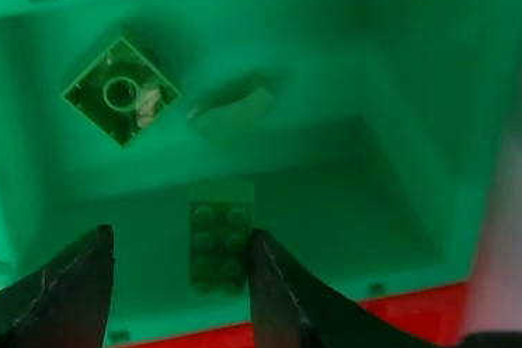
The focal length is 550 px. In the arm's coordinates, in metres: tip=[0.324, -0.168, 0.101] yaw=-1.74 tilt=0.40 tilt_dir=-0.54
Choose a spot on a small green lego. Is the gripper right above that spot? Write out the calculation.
Small green lego: pixel (122, 93)
Going straight down, the gripper lands at: (178, 239)
Offset right in the image ~ -0.012 m
Offset up in the image ~ 0.016 m
Image right, in the arm's axes = (cos(yaw), sin(yaw)) = (cos(-1.74), sin(-1.74)) = (-0.168, -0.986)
Image up, in the arm's axes = (-sin(yaw), cos(yaw)) = (0.986, -0.168)
Move = offset right * image right + offset up * image up = -0.012 * (-0.168, -0.986) + 0.016 * (0.986, -0.168) = (0.018, 0.009) m
Target = tip + move = (0.324, -0.168) + (0.018, 0.009) = (0.342, -0.159) m
Distance to move = sqrt(0.018**2 + 0.009**2) = 0.02012 m
Lined up (within 0.02 m)? 0.02012 >= 0.02, so no
